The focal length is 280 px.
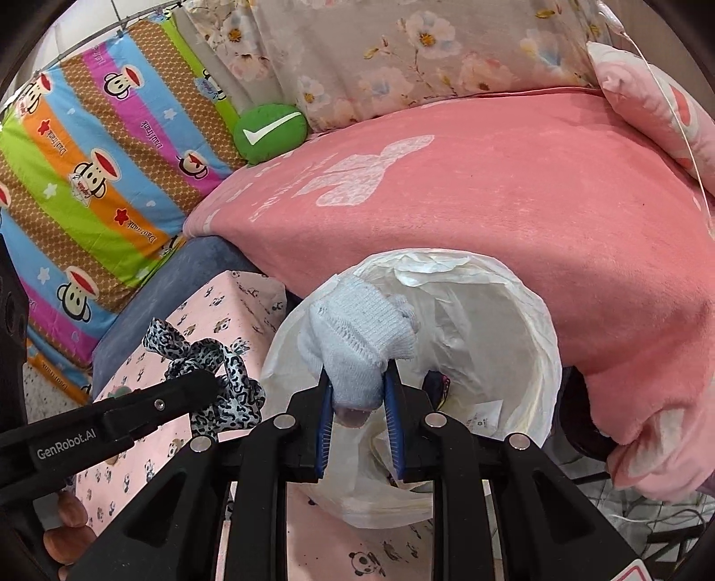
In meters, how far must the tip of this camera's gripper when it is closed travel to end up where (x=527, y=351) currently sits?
0.143

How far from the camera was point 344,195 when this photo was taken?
0.409 m

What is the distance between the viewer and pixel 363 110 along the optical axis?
0.904 m

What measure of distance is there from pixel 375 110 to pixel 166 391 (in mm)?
1101

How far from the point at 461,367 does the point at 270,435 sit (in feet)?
1.096

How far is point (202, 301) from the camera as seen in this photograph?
0.488m

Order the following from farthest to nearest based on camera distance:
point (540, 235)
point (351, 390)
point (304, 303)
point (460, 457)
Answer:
point (304, 303) > point (540, 235) > point (351, 390) > point (460, 457)

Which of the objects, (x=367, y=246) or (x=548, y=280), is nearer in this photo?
(x=548, y=280)

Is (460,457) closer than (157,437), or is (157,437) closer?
(460,457)

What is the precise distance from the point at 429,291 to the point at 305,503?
0.234 meters

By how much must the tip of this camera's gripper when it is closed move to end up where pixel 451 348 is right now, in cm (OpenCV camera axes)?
(11.8, 2.5, 21.1)

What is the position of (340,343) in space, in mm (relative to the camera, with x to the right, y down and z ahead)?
(-7, 16, 104)

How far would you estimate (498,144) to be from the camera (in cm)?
34.7

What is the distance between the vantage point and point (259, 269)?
0.768 m

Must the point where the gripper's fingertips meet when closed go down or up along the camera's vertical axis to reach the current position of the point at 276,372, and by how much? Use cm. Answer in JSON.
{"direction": "down", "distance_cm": 3.1}

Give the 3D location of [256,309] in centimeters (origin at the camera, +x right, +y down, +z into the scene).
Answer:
(-19.8, 1.6, 51.0)

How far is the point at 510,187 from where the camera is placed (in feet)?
0.877

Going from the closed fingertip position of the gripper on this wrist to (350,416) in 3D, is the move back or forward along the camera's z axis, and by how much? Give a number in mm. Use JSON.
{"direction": "back", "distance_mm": 20}

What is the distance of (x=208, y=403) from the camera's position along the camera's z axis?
0.391ft

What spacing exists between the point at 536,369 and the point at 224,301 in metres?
0.458

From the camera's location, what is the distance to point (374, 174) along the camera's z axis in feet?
1.418

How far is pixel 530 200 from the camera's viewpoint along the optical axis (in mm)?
241

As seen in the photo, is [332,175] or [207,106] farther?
[207,106]

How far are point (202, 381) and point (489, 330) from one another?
0.255 meters

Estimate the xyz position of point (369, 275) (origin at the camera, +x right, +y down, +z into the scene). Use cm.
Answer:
(1.1, -2.8, 30.6)

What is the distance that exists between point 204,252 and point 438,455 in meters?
0.904

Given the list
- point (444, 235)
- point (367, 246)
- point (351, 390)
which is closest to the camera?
point (351, 390)
